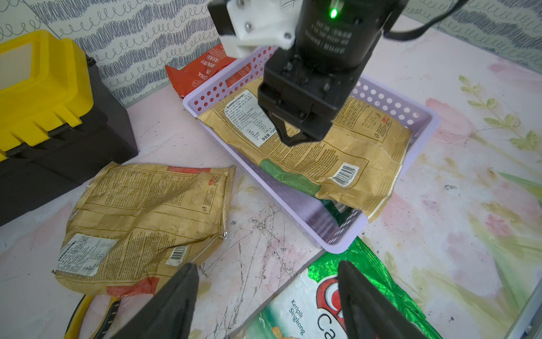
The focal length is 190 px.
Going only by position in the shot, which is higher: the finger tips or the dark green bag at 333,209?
The dark green bag at 333,209

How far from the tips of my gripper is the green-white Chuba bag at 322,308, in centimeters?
21.9 cm

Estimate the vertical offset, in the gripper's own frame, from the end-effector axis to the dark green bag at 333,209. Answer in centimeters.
Down 11.4 cm

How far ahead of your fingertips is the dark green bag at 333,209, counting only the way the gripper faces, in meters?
0.185 m

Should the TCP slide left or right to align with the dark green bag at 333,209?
Right

